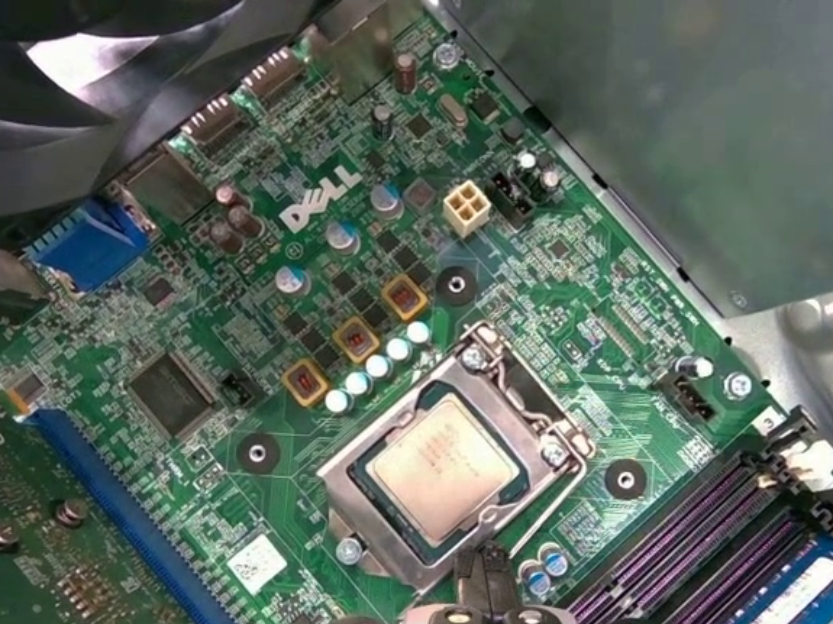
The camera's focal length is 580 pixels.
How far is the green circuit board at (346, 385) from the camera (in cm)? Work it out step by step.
Physical size ≈ 15.9 cm
Edge pixels: (174, 542), (577, 178)
Apparent size = √((577 − 174)² + (542 − 178)²) = 543 px
Depth = focal length × physical size / apparent size = 580 × 15.9 / 543 = 17.0 cm
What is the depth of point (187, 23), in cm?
11.4
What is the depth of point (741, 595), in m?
0.15
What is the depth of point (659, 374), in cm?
17.0
